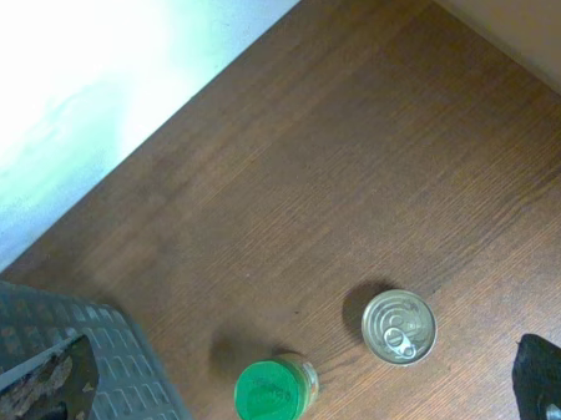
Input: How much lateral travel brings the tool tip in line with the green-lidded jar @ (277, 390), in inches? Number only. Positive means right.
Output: -1.2
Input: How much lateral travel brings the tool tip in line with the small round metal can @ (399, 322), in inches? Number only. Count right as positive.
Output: 3.7
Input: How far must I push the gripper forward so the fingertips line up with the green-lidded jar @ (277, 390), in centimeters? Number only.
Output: 20.2
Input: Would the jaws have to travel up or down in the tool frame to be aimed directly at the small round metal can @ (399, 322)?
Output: down
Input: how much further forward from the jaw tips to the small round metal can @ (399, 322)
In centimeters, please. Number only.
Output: 26.0
